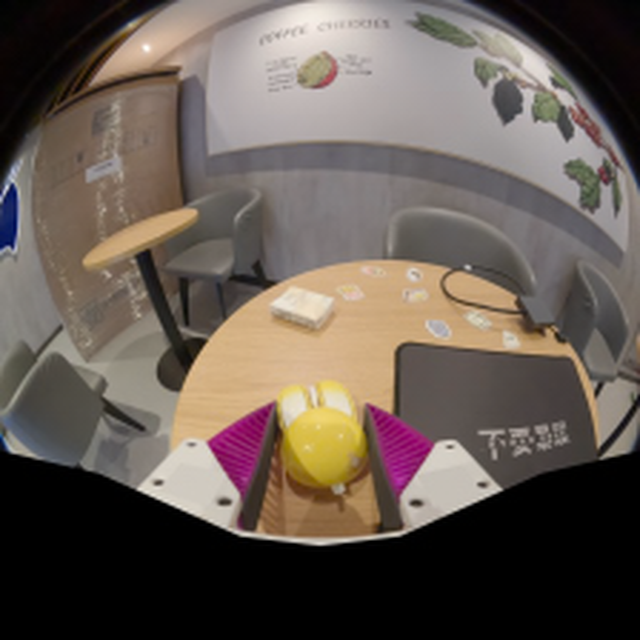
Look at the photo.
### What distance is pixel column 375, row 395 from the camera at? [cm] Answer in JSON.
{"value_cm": 21.8}

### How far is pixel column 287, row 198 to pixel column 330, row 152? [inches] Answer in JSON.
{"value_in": 15.4}

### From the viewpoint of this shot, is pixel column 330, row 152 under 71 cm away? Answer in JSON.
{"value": false}

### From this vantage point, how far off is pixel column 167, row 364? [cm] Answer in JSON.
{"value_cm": 123.8}

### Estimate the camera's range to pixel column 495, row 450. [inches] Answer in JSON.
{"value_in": 6.0}

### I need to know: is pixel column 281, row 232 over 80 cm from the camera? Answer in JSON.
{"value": true}

